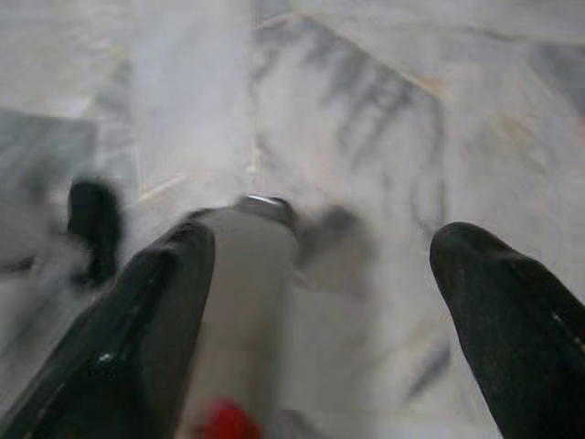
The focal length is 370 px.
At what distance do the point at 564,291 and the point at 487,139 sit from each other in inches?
25.16

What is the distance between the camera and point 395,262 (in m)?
0.621

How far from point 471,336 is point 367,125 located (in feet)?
1.879

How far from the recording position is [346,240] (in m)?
0.621

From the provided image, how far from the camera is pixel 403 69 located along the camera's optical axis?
61.9cm

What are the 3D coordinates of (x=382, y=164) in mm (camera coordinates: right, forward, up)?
(151, 621, 87)

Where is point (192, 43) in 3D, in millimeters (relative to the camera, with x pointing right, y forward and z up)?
(-166, 617, 288)

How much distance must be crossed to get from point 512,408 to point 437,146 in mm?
607

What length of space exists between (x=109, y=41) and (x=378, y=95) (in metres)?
0.459

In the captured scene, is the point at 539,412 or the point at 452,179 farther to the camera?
the point at 452,179

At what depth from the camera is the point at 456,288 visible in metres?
0.088

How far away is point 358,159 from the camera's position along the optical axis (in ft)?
2.035

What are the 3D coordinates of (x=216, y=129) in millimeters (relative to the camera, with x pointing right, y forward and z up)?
(-126, 617, 144)

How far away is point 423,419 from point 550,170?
0.469 meters

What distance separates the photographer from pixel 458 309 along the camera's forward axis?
88 mm

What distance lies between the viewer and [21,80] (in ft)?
2.022

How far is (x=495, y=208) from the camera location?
0.622 metres

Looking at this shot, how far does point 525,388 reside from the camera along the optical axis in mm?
66

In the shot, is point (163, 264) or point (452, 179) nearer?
point (163, 264)

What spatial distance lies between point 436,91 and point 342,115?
0.537ft
